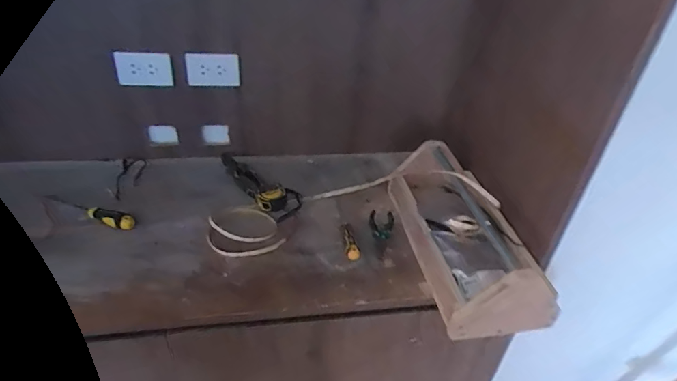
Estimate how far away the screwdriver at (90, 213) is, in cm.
97.1
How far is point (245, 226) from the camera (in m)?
0.93
